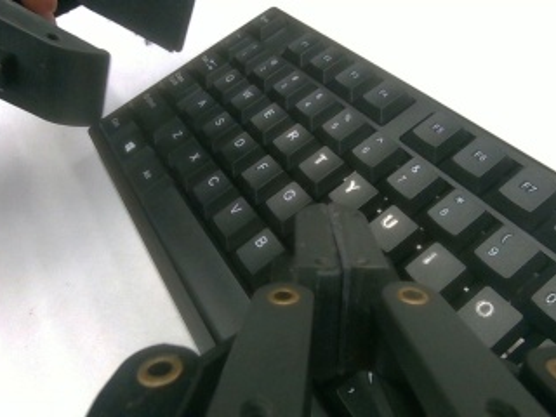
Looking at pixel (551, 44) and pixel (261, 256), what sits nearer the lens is pixel (261, 256).
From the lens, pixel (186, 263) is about 5.6 inches away.
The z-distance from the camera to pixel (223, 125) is 6.8 inches.
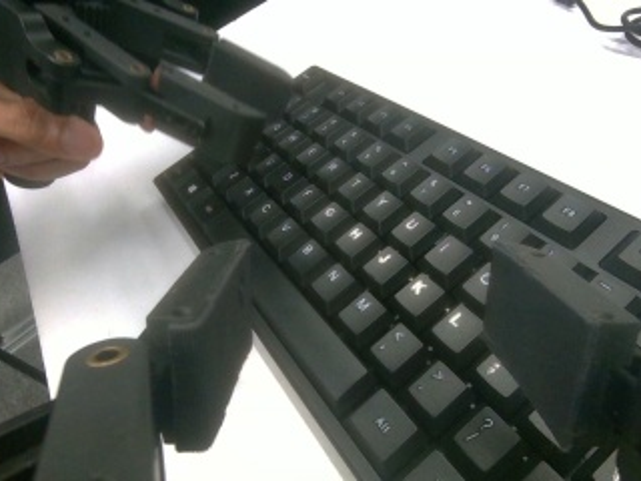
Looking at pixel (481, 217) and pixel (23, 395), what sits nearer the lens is pixel (481, 217).
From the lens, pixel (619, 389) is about 2.6 inches away.
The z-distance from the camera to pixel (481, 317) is 5.7 inches.
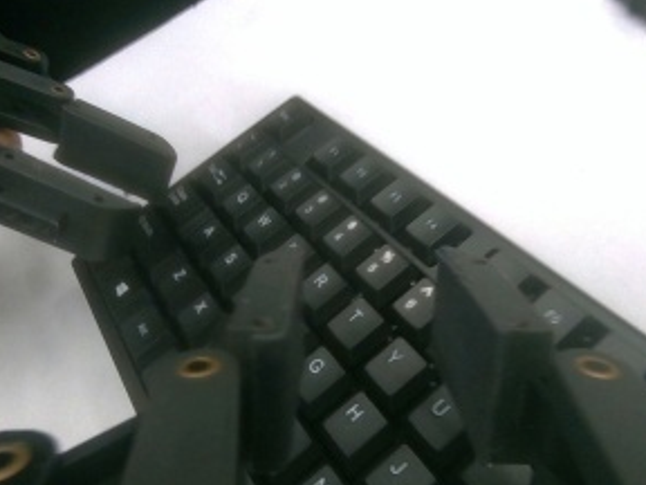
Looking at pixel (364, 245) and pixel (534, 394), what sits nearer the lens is pixel (534, 394).
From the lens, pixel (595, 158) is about 7.5 inches away.
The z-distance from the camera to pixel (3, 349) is 8.3 inches.
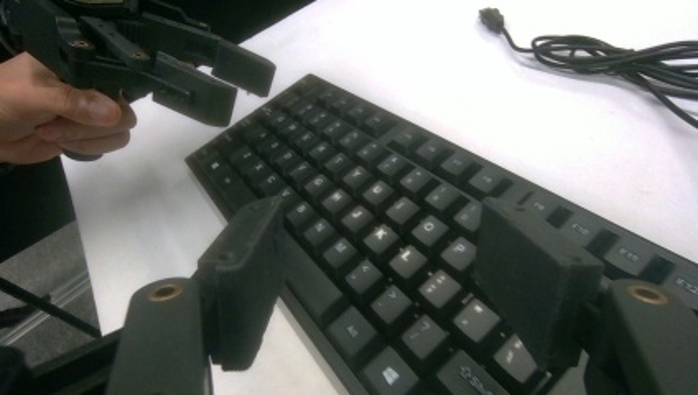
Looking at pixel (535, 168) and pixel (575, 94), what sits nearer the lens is pixel (535, 168).
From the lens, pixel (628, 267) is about 5.3 inches away.
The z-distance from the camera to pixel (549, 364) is 2.8 inches.
